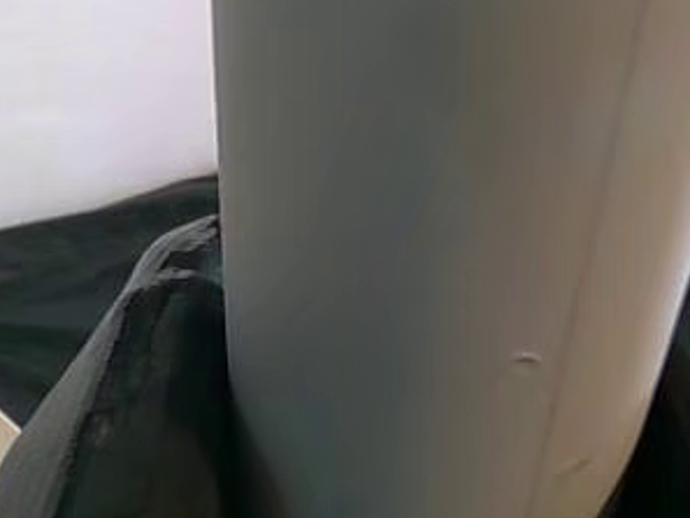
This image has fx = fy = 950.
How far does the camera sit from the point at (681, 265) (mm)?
Roughly 61 mm.

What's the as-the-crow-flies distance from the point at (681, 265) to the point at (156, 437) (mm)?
It comes to 35 mm.

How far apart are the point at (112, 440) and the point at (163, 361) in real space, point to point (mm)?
About 8 mm apart.

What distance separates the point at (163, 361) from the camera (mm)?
Its depth is about 67 mm.

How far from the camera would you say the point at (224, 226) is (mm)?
Its depth is about 64 mm.

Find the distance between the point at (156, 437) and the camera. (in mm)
Looks like 62 mm.

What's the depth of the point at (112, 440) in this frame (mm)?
Estimated at 62 mm.

